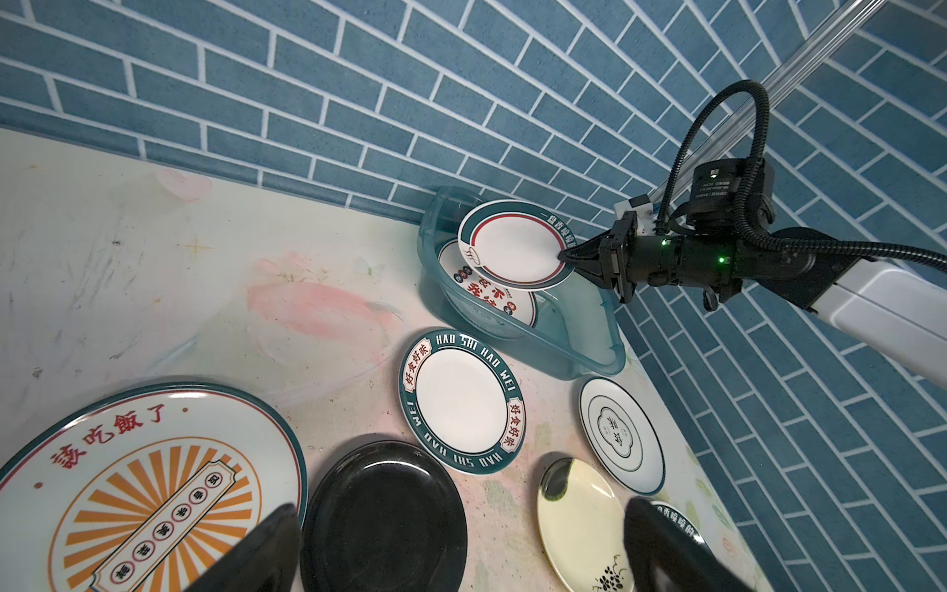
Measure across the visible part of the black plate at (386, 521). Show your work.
True span: about 14.6 cm
Edge pixels: (306, 516), (464, 516)
Span in pixels = 464 - 306 = 158 px
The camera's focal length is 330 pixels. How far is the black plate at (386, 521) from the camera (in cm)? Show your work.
Depth = focal length * true span / span in pixels = 330 * 14.6 / 158 = 30.5 cm
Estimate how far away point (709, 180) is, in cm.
34.2
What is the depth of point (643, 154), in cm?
65.8
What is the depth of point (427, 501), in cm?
32.8
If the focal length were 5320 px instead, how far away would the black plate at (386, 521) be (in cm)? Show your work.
Depth = focal length * true span / span in pixels = 5320 * 14.6 / 158 = 491.6 cm
